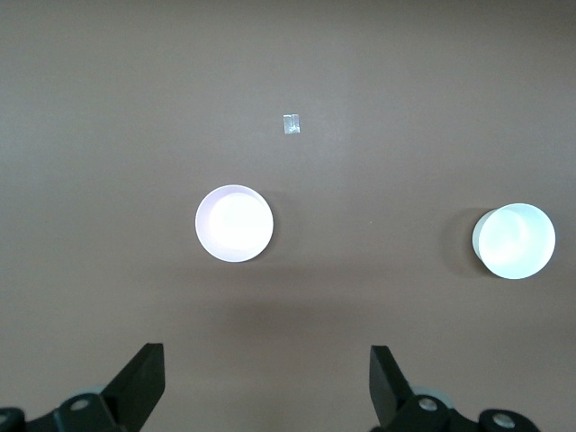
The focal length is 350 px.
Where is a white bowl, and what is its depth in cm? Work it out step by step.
Location: (515, 242)
Endpoints: (477, 254), (554, 228)
Size in the image = √((554 - 477)² + (254 - 228)²) = 81 px
Physical size ≈ 12.8 cm
Depth = focal length · physical size / size in the image = 350 · 12.8 / 81 = 55.3 cm
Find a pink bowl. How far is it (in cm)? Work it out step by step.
Location: (235, 224)
Endpoints: (195, 223), (274, 223)
Size in the image = 274 - 195 = 79 px
Physical size ≈ 12.2 cm
Depth = focal length · physical size / size in the image = 350 · 12.2 / 79 = 54.1 cm
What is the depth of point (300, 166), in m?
0.554
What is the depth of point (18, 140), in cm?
54.5
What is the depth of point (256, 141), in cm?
54.9
